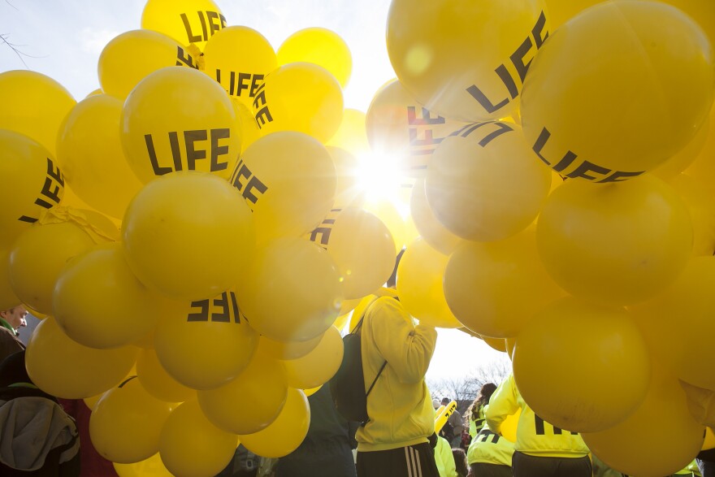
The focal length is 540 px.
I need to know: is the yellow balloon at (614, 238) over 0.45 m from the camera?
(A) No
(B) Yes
B
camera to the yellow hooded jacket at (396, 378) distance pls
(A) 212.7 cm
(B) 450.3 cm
A
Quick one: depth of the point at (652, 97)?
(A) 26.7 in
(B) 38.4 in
B
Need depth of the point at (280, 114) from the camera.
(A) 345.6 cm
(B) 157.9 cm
B
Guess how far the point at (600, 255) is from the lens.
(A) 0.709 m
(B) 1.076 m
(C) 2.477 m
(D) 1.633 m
B
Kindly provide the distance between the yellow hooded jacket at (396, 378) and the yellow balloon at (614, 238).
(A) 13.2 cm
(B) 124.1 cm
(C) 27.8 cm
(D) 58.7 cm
B
